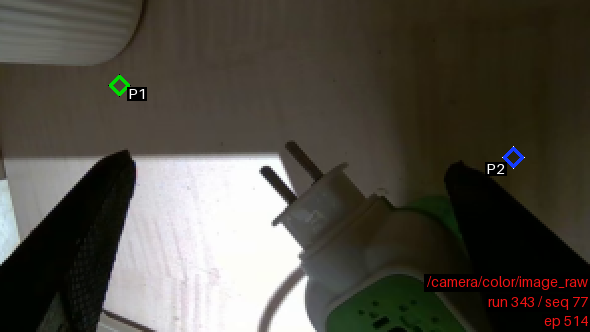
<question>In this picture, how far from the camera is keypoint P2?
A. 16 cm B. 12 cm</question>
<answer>A.</answer>
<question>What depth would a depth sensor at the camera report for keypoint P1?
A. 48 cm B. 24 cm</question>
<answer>B.</answer>
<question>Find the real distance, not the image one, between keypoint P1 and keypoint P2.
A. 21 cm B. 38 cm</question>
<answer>A.</answer>
